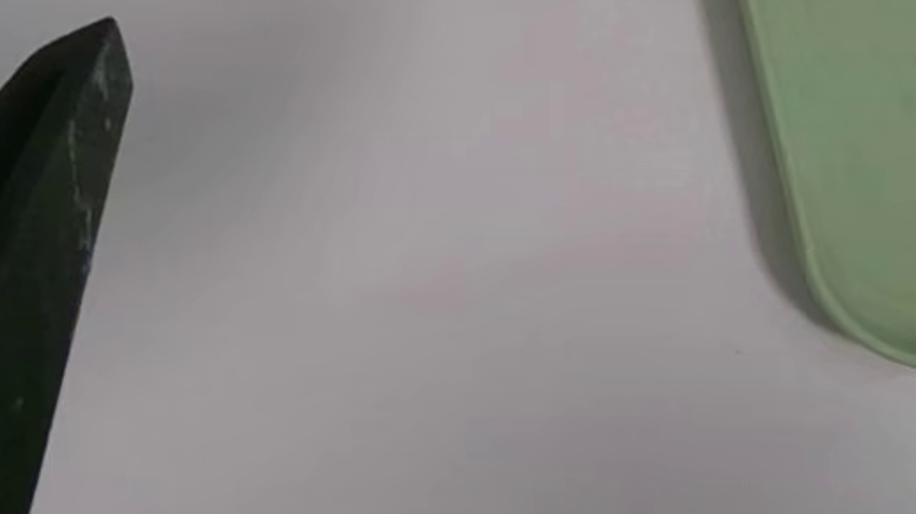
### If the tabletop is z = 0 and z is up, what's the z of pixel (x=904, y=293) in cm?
0.0 cm.

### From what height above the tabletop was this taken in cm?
27.9 cm.

